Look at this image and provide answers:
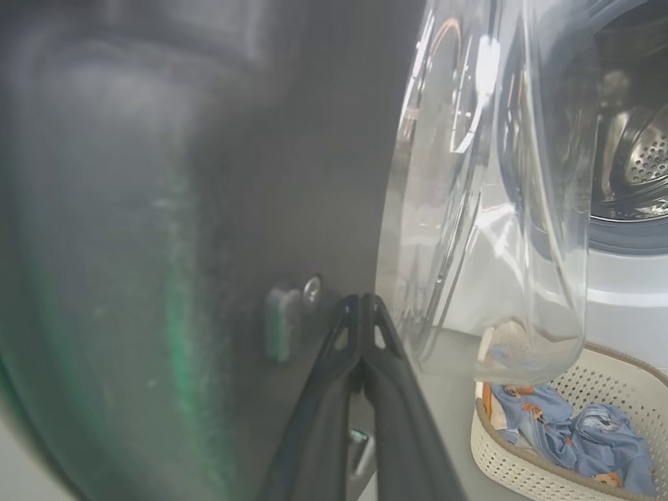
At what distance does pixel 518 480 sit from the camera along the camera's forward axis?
424 millimetres

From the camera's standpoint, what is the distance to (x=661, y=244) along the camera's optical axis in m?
0.393

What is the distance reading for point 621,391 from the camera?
1.604ft

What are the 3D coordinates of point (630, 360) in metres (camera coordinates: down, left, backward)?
(0.165, -0.440, -0.467)

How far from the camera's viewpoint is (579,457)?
44.2cm

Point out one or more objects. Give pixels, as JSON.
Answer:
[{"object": "black ring", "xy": [204, 209]}]

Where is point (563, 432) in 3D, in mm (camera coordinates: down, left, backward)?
(264, -330, -465)

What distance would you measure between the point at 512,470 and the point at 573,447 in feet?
0.393

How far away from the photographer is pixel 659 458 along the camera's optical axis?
1.331 ft

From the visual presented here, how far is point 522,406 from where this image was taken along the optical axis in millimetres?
464

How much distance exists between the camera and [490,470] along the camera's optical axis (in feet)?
1.485

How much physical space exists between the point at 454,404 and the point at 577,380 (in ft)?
0.678

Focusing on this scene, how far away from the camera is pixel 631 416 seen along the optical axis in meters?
0.479
